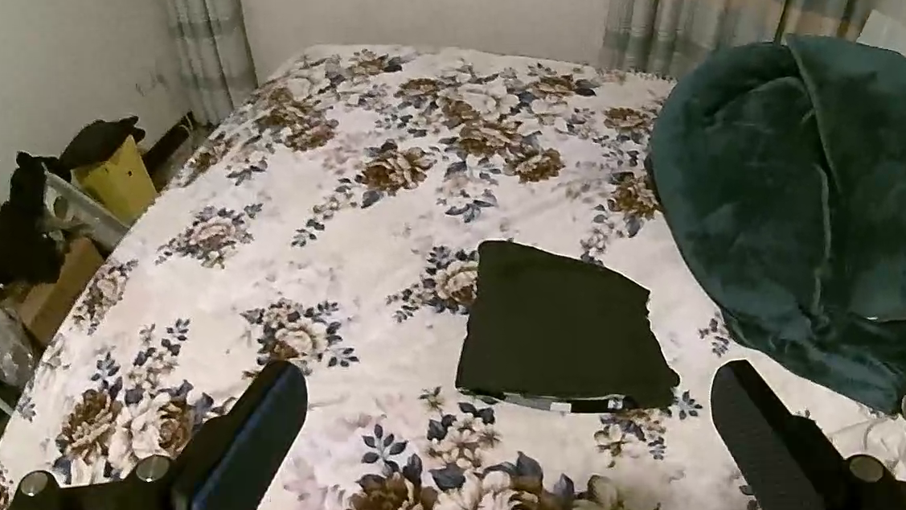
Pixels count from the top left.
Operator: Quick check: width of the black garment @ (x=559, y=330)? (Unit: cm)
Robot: The black garment @ (x=559, y=330): about 29.1cm.
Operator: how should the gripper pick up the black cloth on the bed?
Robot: Pinch it firmly through all its layers and lift slowly so it doesn't come undone.
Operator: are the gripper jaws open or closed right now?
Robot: They're open, with a wide gap between them.
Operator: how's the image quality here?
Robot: Dim indoor light, a bit soft and grainy
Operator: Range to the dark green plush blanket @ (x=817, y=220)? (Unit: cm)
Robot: 73.3cm from the camera.
